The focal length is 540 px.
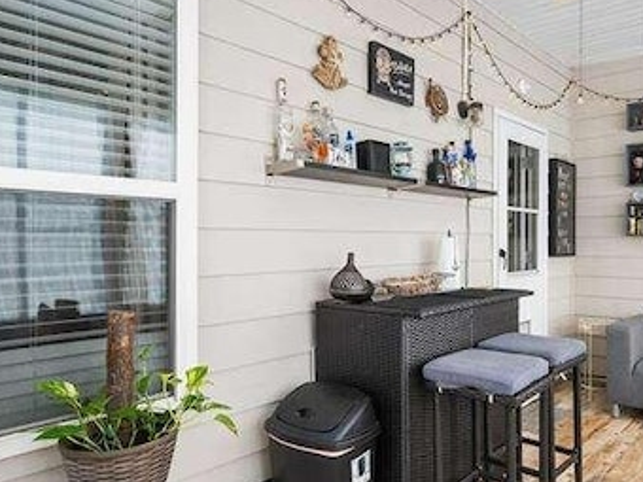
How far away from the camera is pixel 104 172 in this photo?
1.92 metres

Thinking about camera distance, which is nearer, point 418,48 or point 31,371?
point 31,371

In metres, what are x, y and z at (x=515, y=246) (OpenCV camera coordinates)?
(1.49, 0.04, 3.92)

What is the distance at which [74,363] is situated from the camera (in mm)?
1879

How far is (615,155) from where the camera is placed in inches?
170

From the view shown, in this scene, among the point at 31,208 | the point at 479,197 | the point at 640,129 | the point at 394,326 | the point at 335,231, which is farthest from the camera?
the point at 640,129

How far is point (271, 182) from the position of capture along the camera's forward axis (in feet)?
7.63

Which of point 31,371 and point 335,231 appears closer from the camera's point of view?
point 31,371

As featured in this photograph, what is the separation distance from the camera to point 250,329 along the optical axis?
7.45 feet

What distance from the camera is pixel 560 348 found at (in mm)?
2321

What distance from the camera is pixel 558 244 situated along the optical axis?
4.31 metres

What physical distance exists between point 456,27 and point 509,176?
3.83 feet

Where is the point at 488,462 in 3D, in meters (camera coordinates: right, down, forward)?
(0.79, 1.03, 2.46)

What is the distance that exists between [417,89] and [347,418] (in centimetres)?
189

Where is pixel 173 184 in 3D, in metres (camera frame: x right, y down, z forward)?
(-0.51, -0.21, 2.04)

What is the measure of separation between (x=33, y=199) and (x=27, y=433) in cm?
69

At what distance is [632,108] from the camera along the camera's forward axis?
4196 millimetres

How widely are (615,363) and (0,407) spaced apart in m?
3.57

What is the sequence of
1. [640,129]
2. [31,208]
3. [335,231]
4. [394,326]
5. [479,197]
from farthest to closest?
[640,129] > [479,197] > [335,231] > [394,326] > [31,208]

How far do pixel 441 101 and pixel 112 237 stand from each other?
6.61 ft

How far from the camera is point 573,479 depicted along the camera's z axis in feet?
8.77

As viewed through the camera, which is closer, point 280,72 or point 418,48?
point 280,72

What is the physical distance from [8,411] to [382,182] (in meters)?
1.70
